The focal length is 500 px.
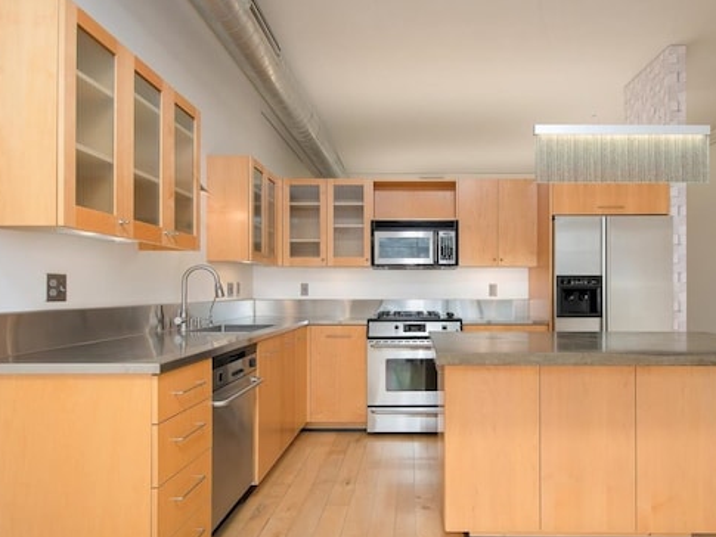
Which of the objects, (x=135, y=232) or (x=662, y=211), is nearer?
(x=135, y=232)

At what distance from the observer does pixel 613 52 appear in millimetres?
3464

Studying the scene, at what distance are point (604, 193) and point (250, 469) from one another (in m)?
3.14

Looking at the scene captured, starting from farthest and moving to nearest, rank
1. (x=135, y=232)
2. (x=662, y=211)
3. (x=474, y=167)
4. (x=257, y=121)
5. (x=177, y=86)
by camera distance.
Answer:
(x=474, y=167) → (x=257, y=121) → (x=662, y=211) → (x=177, y=86) → (x=135, y=232)

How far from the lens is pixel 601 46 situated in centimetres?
338

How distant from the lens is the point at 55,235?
210 centimetres

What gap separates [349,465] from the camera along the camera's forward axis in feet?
10.8

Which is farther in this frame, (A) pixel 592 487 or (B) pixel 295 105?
(B) pixel 295 105

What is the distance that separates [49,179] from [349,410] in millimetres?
2953

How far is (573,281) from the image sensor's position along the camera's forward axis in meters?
3.76

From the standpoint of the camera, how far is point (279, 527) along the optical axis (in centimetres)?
246

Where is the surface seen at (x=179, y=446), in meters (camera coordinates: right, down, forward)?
(-0.64, 0.64, 1.87)

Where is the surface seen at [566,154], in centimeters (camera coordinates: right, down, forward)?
(107, -58, 246)

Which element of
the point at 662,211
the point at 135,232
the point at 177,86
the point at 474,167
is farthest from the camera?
the point at 474,167

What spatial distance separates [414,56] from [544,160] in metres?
1.65

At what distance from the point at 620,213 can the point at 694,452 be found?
2.10m

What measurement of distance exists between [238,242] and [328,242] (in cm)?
116

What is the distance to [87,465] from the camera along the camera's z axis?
5.65 feet

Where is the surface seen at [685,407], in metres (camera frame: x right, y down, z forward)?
(1.45, 0.62, 2.09)

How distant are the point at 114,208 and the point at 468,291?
3490mm

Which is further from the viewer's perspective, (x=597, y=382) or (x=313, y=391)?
(x=313, y=391)

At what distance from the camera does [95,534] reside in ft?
5.64

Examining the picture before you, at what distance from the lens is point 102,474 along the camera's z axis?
5.64 ft
